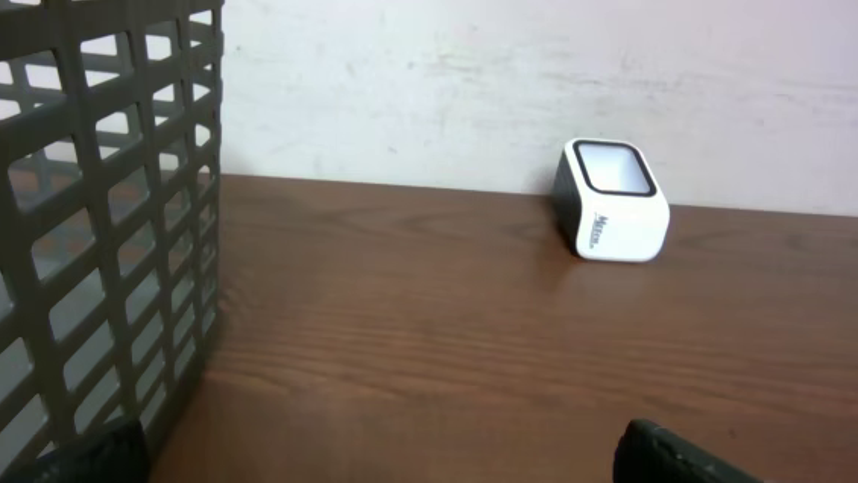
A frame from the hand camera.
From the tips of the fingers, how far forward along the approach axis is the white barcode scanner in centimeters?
Looks like 38.2cm.
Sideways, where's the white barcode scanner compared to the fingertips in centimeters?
It's 22.1cm right.
